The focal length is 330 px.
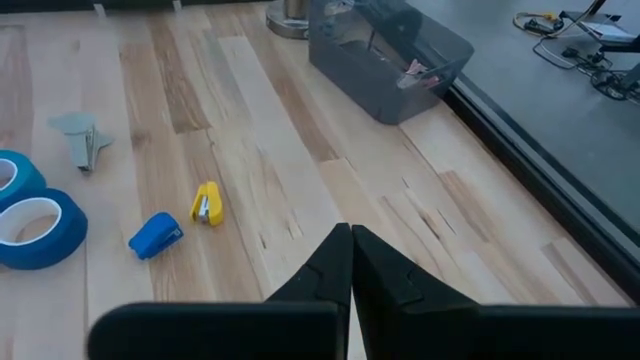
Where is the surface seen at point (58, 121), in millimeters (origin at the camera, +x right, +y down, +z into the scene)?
(-241, -54, 297)

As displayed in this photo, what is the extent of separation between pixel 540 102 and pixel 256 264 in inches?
96.09

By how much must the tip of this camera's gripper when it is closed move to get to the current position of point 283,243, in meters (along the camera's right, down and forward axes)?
(-0.044, 0.039, 0.187)

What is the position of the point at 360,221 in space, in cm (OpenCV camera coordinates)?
(4.0, 4.0, 32.3)

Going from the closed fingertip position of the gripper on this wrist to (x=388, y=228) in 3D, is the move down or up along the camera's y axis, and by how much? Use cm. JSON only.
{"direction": "down", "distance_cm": 2.9}

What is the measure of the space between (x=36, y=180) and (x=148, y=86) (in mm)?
169

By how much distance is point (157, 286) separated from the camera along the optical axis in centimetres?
25.8

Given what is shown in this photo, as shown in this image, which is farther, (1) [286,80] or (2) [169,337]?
(1) [286,80]

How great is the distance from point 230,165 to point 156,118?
4.33 inches

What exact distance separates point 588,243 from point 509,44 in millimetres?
2797

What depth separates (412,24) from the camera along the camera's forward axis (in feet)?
1.527

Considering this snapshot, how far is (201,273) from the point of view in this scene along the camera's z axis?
26.9cm

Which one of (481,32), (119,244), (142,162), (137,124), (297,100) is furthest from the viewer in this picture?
(481,32)

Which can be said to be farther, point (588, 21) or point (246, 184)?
point (588, 21)

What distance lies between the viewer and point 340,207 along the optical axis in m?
0.329

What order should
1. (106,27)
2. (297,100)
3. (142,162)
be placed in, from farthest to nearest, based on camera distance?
(106,27)
(297,100)
(142,162)

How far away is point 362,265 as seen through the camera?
84 millimetres

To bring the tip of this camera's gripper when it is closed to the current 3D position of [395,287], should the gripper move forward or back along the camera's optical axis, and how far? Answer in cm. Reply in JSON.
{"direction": "back", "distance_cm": 4.4}

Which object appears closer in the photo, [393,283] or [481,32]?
[393,283]

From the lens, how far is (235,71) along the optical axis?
1.454ft

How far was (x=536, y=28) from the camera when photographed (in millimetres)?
2741

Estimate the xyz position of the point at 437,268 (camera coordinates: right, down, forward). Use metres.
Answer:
(0.109, 0.082, 0.303)

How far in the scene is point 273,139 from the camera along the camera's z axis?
37.4 centimetres

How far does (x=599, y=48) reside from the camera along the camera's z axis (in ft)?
8.403

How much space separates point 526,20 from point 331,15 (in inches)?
125.32

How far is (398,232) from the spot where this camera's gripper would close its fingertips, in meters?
0.225

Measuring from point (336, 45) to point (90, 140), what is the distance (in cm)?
29.6
